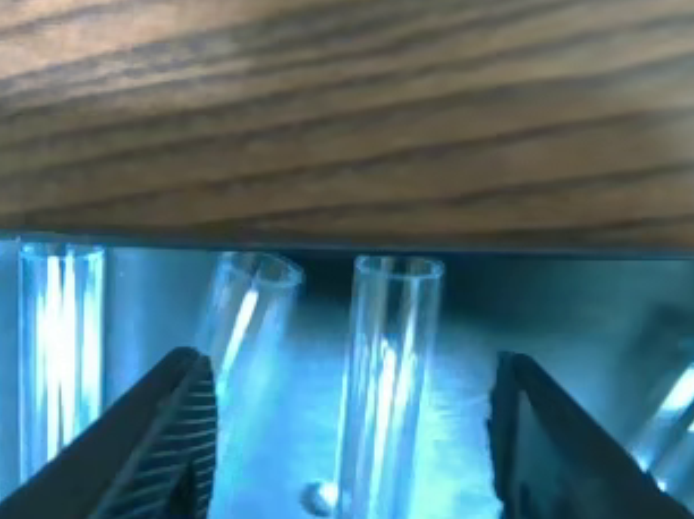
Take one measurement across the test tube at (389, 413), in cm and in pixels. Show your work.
Real size ≈ 1.5 cm
Edge pixels: (343, 409), (415, 416)
Apparent size = sqrt((415 - 343)^2 + (416 - 409)^2) = 72 px
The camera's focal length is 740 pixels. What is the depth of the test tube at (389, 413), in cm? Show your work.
Distance from the camera = focal length * real size / apparent size = 740 * 1.5 / 72 = 15.4 cm
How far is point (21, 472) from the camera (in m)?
0.17
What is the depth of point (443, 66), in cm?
14.6
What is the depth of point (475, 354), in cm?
15.0
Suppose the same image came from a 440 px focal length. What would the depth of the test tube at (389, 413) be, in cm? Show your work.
Distance from the camera = focal length * real size / apparent size = 440 * 1.5 / 72 = 9.2 cm
